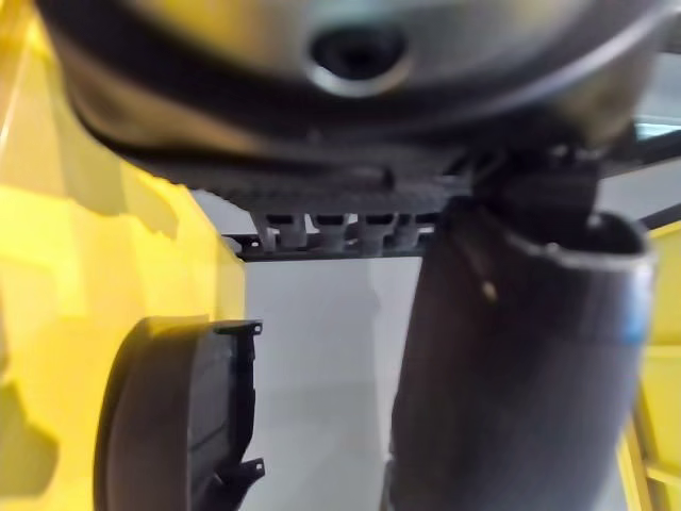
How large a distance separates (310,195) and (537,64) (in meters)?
0.044

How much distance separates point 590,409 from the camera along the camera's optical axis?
46 millimetres

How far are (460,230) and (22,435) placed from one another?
0.527 ft

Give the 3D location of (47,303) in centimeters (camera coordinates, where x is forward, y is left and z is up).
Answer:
(12.3, 11.9, -1.2)

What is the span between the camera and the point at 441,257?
61 mm

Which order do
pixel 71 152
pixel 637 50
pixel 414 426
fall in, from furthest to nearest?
pixel 71 152
pixel 414 426
pixel 637 50

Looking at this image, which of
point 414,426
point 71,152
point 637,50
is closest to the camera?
point 637,50

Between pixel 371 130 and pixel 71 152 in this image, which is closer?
pixel 371 130

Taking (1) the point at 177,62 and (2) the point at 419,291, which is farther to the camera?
(2) the point at 419,291

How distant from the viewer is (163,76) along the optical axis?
45mm

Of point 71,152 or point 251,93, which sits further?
point 71,152

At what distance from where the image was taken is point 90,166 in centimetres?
14.0

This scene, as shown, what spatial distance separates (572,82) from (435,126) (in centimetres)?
2.0

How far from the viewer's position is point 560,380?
4.6 cm

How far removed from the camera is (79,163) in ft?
0.439

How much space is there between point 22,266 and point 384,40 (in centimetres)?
14.5

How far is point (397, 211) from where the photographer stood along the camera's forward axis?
0.073 meters

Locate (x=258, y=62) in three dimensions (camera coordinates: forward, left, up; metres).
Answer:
(0.044, 0.013, 0.030)

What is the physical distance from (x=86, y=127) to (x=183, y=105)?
2.3 cm

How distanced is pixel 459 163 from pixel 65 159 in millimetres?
156

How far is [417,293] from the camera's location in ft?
0.226

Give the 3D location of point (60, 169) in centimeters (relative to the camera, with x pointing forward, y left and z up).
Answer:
(12.6, 11.8, 4.2)

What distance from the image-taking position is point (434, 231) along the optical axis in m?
0.066
